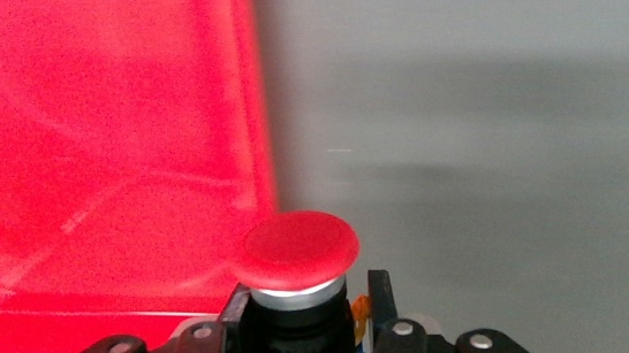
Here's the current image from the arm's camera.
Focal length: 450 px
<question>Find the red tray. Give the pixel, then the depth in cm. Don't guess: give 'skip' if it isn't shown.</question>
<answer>(100, 120), 25.7 cm</answer>
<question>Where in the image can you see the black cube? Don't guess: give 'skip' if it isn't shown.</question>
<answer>skip</answer>
